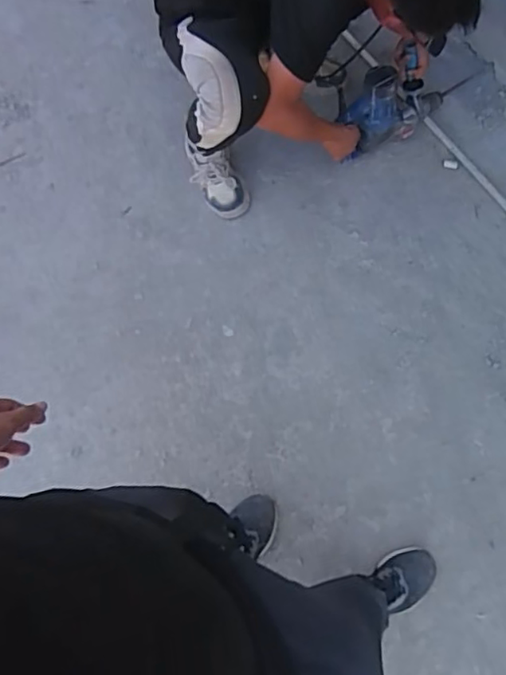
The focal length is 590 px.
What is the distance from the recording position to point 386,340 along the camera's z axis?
1495 mm

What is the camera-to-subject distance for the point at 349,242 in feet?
5.168

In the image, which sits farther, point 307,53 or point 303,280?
point 303,280

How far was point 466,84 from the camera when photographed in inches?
63.42

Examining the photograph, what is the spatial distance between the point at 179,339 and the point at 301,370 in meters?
0.330

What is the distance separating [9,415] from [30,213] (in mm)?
1171

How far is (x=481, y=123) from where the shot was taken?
63.18 inches

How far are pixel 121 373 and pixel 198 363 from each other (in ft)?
0.660

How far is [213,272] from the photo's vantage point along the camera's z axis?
5.276 feet

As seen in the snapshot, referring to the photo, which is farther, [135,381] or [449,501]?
[135,381]

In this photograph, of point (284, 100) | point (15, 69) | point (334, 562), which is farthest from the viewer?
point (15, 69)

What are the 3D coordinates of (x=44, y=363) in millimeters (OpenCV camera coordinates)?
(-526, 56, 1613)

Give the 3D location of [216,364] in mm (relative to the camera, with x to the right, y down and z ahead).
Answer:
(-87, 63, 1545)

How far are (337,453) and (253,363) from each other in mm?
304

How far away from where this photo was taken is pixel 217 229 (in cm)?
163.1

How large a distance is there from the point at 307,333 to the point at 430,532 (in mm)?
554

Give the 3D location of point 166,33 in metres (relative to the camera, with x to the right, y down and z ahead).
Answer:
(-0.211, -0.751, 1.408)

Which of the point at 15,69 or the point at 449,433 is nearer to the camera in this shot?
the point at 449,433

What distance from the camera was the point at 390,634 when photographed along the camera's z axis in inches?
53.31

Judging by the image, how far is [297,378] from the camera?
1.512 meters

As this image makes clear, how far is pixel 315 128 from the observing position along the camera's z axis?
1.292 meters

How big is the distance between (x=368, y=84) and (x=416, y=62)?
0.178 m

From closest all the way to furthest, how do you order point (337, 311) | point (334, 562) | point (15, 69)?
1. point (334, 562)
2. point (337, 311)
3. point (15, 69)
